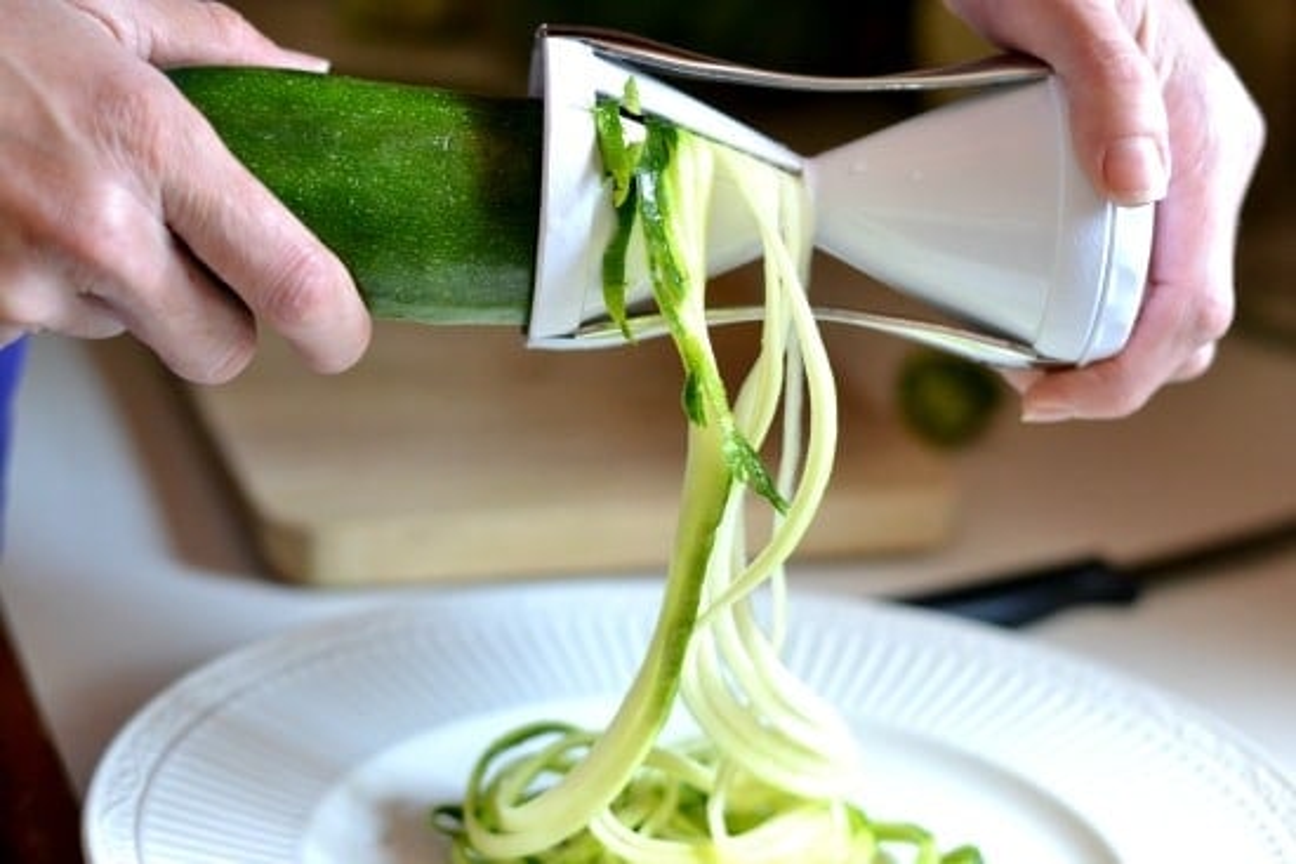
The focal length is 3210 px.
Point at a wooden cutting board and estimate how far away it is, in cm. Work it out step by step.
Position in the image: (510, 464)
Opposite edges: (220, 450), (948, 479)
Span in pixels = √((948 − 220)² + (479 − 450)²) = 729 px
True span ≈ 24.0 cm
Depth = focal length × true span ÷ span in pixels = 3210 × 24.0 ÷ 729 = 105.7 cm
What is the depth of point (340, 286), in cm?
74.5
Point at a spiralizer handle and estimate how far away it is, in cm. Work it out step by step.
Position in the image: (990, 222)
Opposite edges: (821, 154), (1141, 290)
Span in pixels = √((1141 − 821)² + (290 − 154)²) = 348 px
True span ≈ 8.6 cm
Depth = focal length × true span ÷ span in pixels = 3210 × 8.6 ÷ 348 = 79.3 cm
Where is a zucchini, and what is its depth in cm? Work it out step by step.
Position in the image: (397, 184)
Opposite edges: (175, 71), (533, 260)
Span in pixels = √((533 − 175)² + (260 − 71)²) = 405 px
True span ≈ 9.6 cm
Depth = focal length × true span ÷ span in pixels = 3210 × 9.6 ÷ 405 = 76.1 cm
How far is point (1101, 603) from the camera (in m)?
1.017
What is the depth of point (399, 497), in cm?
102.8
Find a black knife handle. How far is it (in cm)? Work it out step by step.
Position in the image: (1033, 594)
Opposite edges: (901, 601), (1136, 582)
Span in pixels = √((1136 − 901)² + (601 − 582)²) = 236 px
True span ≈ 7.4 cm
Depth = focal length × true span ÷ span in pixels = 3210 × 7.4 ÷ 236 = 100.7 cm
